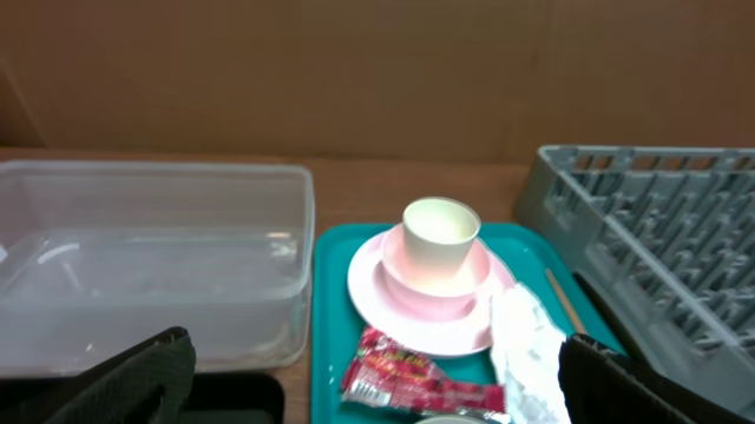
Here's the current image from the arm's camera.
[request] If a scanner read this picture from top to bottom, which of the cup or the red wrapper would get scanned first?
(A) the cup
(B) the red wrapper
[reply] A
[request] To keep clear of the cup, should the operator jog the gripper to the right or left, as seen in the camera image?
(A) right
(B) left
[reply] B
